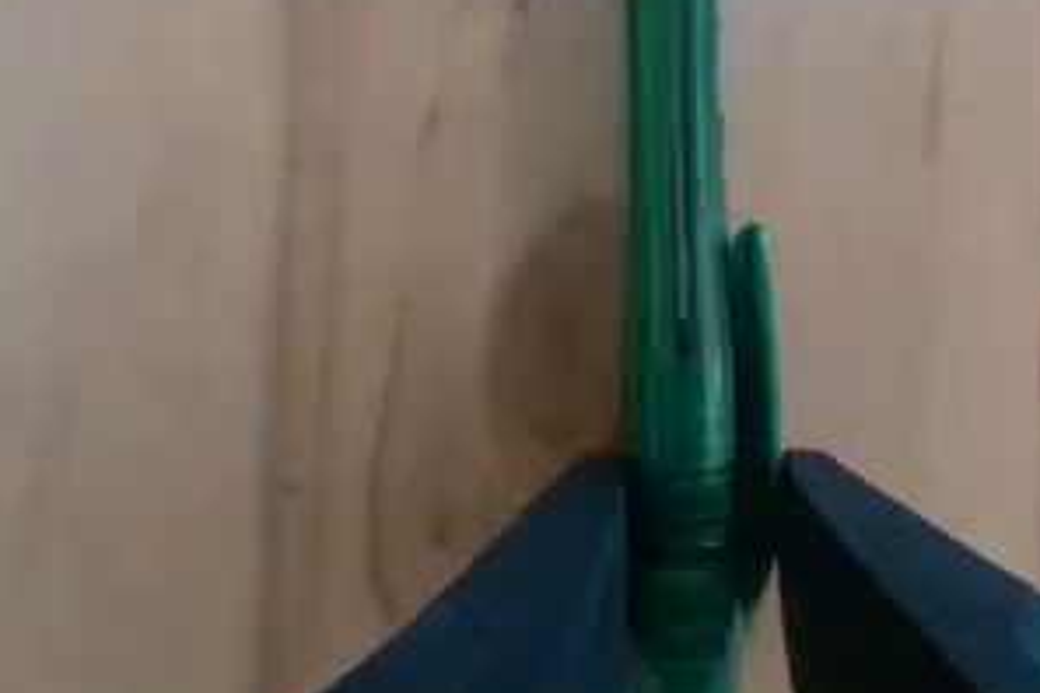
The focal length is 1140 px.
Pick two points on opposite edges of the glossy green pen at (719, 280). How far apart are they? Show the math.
Real size ≈ 1.3 cm
Edges: (633, 282), (770, 279)
Size in pixels = √((770 - 633)² + (282 - 279)²) = 137 px
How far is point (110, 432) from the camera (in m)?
0.10
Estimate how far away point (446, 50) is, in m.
0.11
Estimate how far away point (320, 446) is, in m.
0.11
